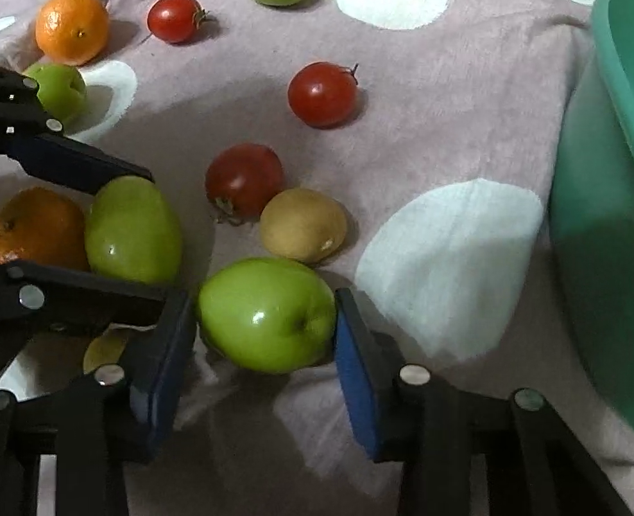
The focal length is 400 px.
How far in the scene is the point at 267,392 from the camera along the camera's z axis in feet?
0.386

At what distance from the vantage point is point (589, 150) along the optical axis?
0.322 ft

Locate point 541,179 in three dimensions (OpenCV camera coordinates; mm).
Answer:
(78, -24, 118)

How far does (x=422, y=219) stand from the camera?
13.2 centimetres

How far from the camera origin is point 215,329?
0.107 m

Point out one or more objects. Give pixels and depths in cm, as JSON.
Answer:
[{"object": "green apple", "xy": [267, 315], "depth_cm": 10.1}, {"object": "bed", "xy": [477, 71], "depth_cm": 16.0}]

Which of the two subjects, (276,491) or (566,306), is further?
(566,306)

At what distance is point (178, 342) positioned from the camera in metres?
0.091

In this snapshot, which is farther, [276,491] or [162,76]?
[162,76]

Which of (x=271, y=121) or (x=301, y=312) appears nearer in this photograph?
(x=301, y=312)

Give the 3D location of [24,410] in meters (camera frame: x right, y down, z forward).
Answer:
(-0.059, 0.035, 0.062)

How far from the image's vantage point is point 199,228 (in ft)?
0.480

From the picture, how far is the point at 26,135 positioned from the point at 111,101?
0.080 metres

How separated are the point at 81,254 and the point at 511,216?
0.472 feet

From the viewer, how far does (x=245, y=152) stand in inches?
5.27

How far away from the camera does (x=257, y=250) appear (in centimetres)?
14.2

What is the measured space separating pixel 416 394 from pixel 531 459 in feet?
0.094

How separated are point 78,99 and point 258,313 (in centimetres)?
14.4
